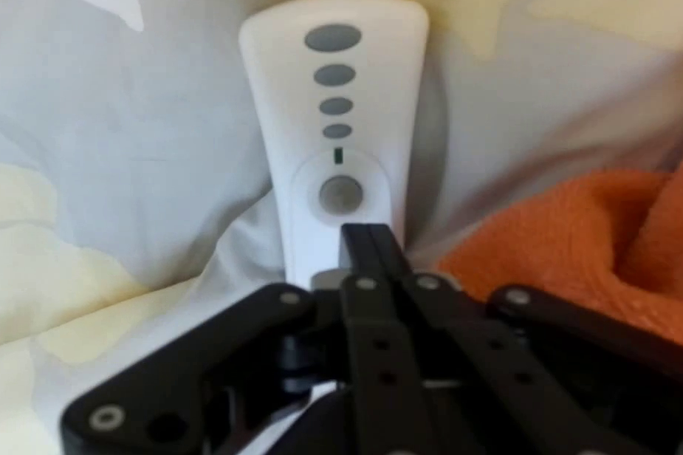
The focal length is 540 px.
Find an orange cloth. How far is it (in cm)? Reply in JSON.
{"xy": [616, 241], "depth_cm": 14.5}
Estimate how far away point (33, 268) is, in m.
0.281
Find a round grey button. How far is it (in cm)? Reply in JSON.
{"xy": [340, 192], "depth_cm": 18.0}
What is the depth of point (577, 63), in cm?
15.5
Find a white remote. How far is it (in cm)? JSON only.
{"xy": [334, 44], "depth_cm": 16.1}
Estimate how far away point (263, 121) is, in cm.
17.8
